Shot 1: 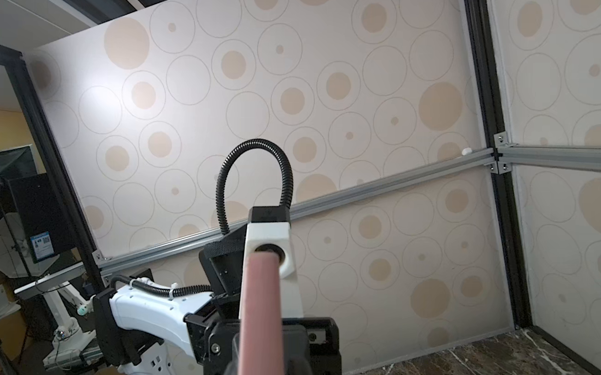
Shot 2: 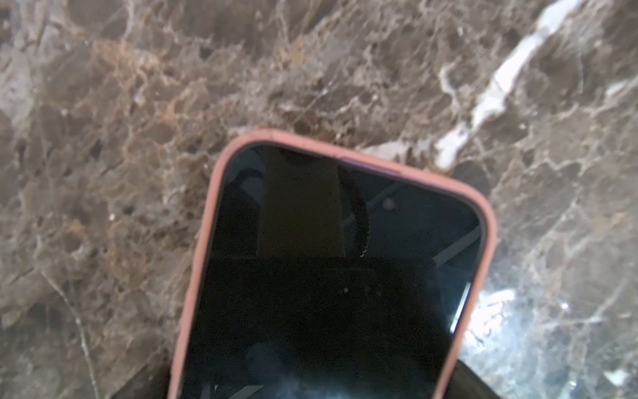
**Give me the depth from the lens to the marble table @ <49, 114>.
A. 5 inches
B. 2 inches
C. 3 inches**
C.

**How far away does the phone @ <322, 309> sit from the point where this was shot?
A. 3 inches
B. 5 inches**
A.

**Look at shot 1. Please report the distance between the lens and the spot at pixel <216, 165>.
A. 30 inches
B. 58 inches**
A.

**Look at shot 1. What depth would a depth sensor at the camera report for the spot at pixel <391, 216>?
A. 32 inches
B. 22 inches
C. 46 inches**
A.

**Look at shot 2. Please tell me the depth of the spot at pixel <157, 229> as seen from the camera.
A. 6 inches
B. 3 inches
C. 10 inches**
B.

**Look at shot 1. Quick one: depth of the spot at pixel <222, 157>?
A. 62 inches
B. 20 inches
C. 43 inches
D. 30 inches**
D.

